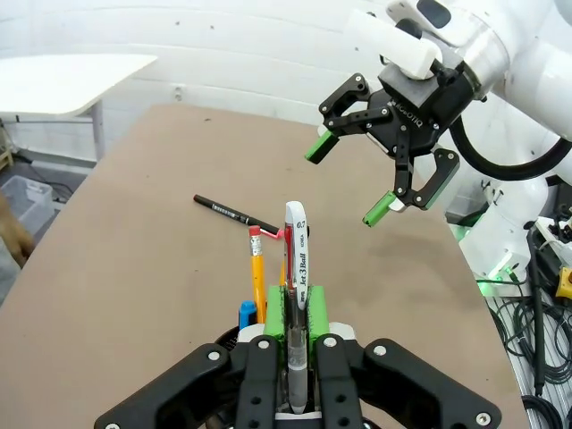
the spot at (x=329, y=178) distance from viewpoint (inches):
21.0
the spot at (x=397, y=88)–the spot at (x=415, y=40) distance (inches):
2.4
viewer distance to the spot at (x=428, y=186) (inches):
10.1
farthest of the spot at (x=415, y=40) and the spot at (x=48, y=179):
spot at (x=48, y=179)
less depth (the spot at (x=397, y=88) vs the spot at (x=370, y=29)):
spot at (x=370, y=29)
lens-to-spot at (x=109, y=142) distance (inches):
66.9
